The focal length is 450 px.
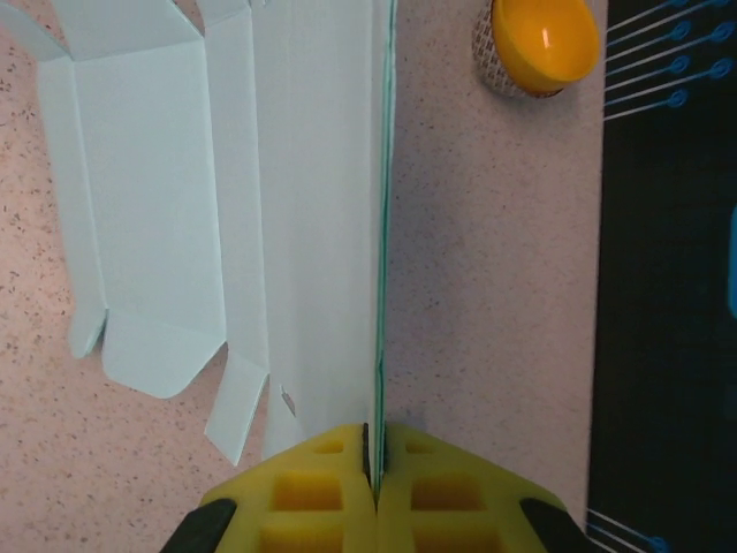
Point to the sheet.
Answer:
(311, 207)

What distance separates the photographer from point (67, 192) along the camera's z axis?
0.876ft

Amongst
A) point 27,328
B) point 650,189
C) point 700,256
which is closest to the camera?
point 27,328

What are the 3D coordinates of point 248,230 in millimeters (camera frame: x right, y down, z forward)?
(-52, -22, 194)

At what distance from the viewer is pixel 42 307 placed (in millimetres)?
287

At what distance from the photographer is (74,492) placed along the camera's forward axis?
0.299 meters

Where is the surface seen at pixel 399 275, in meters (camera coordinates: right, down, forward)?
(0.027, -0.005, 0.421)

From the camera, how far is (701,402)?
47.0 cm

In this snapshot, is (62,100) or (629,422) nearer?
(62,100)

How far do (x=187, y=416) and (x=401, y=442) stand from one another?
0.299m

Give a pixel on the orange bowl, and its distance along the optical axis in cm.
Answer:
(542, 40), 43.9 cm

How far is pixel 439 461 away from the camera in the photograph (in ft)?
0.237

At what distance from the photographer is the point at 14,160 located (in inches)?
10.90

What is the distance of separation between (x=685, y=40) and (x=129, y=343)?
0.609 m

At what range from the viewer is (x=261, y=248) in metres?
0.186

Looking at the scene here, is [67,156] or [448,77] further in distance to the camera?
[448,77]

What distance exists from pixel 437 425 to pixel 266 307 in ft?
1.024

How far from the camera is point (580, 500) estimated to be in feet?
1.872

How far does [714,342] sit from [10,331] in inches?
24.02
